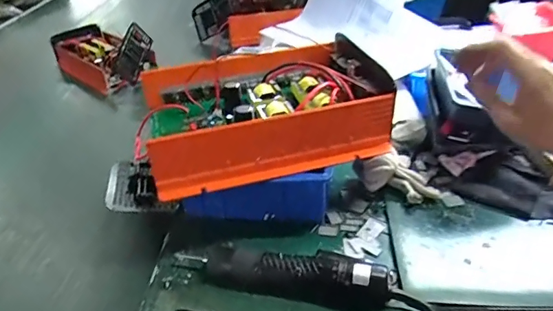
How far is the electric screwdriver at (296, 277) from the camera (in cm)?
48.5
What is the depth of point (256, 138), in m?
0.525
